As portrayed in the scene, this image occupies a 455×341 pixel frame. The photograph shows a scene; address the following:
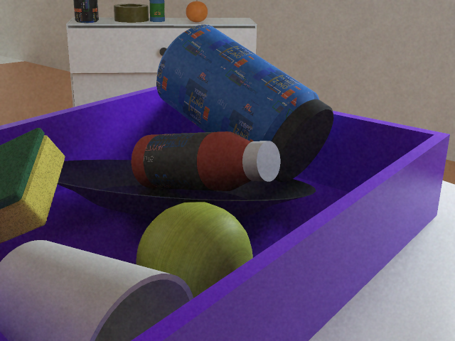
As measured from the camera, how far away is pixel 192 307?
25.7 centimetres

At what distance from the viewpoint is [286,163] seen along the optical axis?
0.486 m

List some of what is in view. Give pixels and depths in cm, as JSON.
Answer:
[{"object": "bottle", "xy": [202, 161], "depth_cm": 44.7}]

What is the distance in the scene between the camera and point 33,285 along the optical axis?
11.29 inches

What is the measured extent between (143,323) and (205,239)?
5.7cm

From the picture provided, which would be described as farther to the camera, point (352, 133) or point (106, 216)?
point (352, 133)

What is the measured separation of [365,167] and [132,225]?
0.708 ft

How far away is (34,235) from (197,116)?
16.7cm

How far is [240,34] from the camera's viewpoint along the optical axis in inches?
74.93

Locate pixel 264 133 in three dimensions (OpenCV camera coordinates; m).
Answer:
(0.029, -0.029, 0.471)

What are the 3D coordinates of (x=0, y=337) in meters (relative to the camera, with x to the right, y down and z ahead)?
(-0.134, 0.098, 0.350)

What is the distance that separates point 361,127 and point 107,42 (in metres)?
1.472

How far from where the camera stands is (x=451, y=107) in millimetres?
2864

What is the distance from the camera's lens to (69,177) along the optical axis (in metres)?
0.476

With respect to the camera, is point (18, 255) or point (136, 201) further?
point (136, 201)

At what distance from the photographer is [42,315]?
27.4 cm

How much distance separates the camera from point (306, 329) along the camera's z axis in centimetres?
34.9

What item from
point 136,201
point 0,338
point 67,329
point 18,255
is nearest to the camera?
point 67,329
